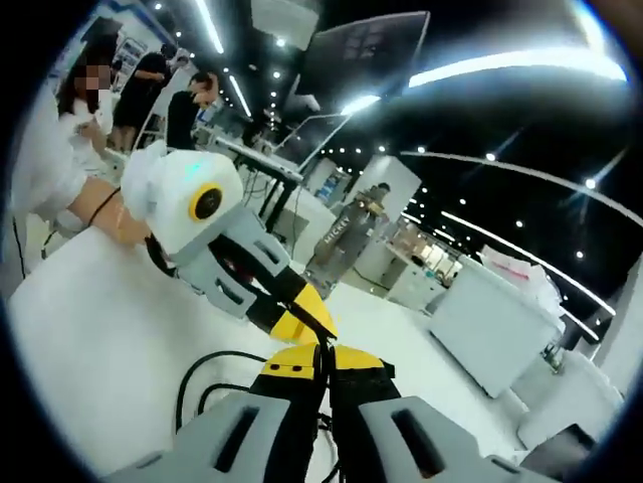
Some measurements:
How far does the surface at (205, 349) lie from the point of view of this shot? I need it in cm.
16.6

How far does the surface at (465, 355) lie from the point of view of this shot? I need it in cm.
46.1

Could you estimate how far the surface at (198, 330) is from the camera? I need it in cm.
18.1

